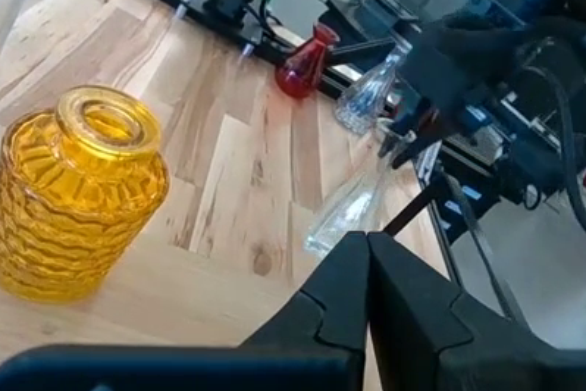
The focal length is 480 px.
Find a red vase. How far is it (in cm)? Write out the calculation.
Location: (300, 71)
Edge pixels: (285, 92), (336, 33)
Span in pixels = √((336 - 285)² + (92 - 33)²) = 78 px
Physical span ≈ 10.9 cm
Distance from the camera = focal length · physical span / span in pixels = 480 · 10.9 / 78 = 67.1 cm
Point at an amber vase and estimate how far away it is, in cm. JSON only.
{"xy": [81, 178], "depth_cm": 19.9}
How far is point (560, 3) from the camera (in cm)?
28.7
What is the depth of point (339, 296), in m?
0.07
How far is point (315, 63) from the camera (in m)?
0.67
